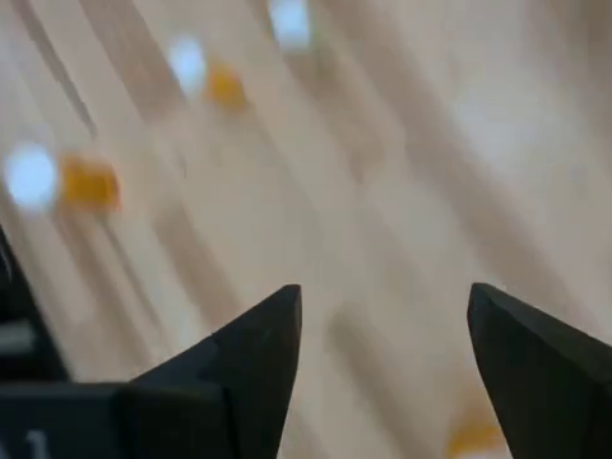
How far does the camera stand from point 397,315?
0.998 ft

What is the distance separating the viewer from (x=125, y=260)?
38.2 cm

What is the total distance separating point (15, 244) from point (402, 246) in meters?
0.368

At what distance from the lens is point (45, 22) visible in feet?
1.344

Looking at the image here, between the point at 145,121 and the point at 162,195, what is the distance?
67 mm

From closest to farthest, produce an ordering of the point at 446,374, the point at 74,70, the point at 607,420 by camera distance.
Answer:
the point at 607,420
the point at 446,374
the point at 74,70

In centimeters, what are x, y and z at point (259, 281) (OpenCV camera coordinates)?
(-3.7, 4.2, 34.1)

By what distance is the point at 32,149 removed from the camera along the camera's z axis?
0.415 meters

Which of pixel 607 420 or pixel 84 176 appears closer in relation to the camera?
pixel 607 420

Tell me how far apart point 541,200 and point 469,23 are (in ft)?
0.450

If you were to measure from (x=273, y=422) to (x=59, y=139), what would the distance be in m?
0.411

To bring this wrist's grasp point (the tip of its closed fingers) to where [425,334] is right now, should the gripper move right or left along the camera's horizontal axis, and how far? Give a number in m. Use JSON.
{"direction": "right", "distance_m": 0.067}

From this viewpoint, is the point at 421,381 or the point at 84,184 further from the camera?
the point at 84,184

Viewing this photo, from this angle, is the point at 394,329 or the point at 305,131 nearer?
the point at 394,329

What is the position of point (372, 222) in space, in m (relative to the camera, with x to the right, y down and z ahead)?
(0.051, -0.005, 0.310)

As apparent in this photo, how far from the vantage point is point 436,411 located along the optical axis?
0.967ft

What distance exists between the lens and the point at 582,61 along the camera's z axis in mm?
262

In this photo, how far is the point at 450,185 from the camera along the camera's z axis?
0.954 feet

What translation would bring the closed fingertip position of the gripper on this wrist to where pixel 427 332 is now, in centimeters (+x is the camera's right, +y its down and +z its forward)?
(6.8, 5.7, 18.9)

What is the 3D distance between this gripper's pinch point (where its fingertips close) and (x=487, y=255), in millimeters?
206

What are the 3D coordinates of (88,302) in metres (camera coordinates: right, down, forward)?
(-0.197, 0.067, 0.396)

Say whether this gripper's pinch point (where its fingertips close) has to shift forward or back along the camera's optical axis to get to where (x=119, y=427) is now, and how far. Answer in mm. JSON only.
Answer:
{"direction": "back", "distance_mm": 70}

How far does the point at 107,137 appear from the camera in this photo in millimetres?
388

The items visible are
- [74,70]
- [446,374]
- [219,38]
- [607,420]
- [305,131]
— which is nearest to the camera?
[607,420]

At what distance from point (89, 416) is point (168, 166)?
352 millimetres

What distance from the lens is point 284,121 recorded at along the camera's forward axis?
33.3 cm
